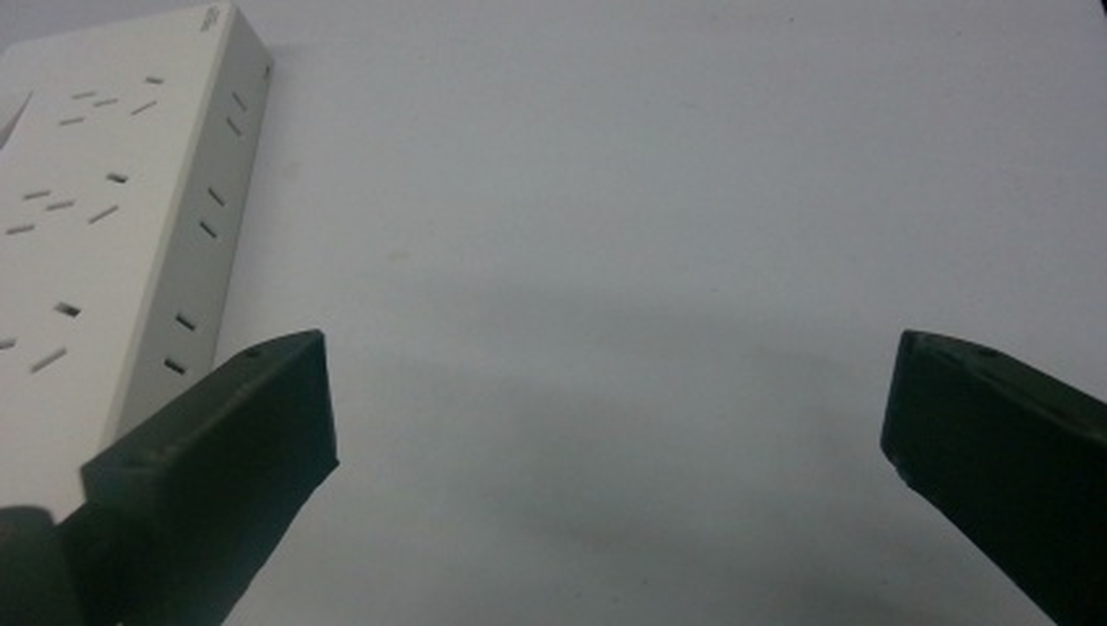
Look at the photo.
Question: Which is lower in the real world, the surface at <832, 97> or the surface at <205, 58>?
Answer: surface at <832, 97>

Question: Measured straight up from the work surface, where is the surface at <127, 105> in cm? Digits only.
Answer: 2.5

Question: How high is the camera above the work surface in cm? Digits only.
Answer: 12.5

